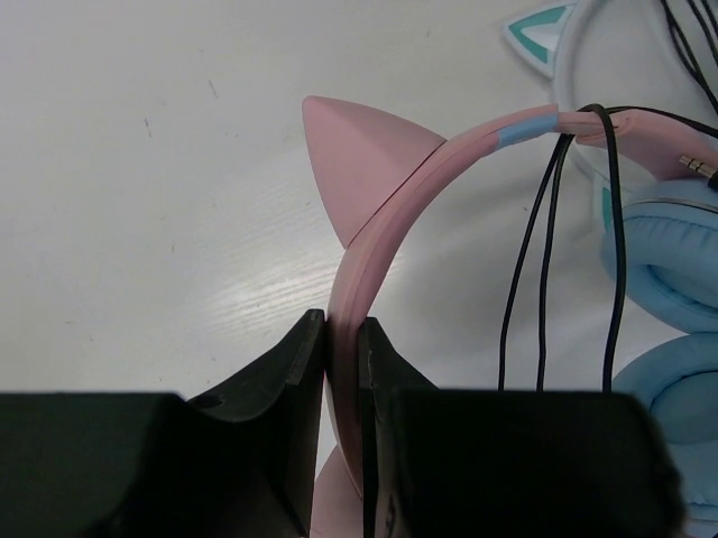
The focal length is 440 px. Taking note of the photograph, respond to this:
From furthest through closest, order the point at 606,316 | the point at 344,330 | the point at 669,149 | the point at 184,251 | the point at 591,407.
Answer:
the point at 184,251
the point at 606,316
the point at 669,149
the point at 344,330
the point at 591,407

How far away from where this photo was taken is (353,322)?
12.9 centimetres

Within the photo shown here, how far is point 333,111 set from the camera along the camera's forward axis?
0.459 feet

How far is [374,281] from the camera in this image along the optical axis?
129 millimetres

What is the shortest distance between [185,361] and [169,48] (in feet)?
0.845

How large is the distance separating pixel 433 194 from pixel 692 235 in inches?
4.04

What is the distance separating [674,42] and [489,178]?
0.492ft

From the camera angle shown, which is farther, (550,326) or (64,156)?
(64,156)

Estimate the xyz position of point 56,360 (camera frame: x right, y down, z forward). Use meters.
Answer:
(-0.264, 0.076, 0.380)

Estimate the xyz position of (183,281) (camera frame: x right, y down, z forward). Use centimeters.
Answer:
(-14.4, 0.7, 36.1)

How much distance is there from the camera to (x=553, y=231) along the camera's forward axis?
314 millimetres

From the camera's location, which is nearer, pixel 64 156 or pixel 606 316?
pixel 606 316

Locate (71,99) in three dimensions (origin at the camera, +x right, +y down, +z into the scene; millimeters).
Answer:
(-246, -149, 372)

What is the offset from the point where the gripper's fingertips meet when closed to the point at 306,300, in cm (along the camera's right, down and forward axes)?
(-3.5, 0.5, 19.7)

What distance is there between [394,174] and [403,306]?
0.214m

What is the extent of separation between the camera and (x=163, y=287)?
36.4 cm

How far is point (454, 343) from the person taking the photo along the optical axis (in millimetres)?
331

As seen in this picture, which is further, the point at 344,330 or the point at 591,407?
the point at 344,330

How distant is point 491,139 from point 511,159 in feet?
0.678

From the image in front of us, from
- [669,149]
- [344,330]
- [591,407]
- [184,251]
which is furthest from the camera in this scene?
[184,251]

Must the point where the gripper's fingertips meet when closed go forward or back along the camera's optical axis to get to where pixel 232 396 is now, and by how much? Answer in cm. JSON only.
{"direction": "back", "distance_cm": 6.9}

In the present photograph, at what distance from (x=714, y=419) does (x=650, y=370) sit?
27 millimetres

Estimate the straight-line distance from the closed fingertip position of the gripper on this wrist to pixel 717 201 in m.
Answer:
0.137

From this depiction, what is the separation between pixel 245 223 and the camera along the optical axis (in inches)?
13.86

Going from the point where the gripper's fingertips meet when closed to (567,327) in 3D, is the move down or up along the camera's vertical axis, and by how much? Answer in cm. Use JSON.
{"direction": "down", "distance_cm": 2.3}

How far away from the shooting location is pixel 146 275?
36.6 cm

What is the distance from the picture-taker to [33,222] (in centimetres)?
38.0
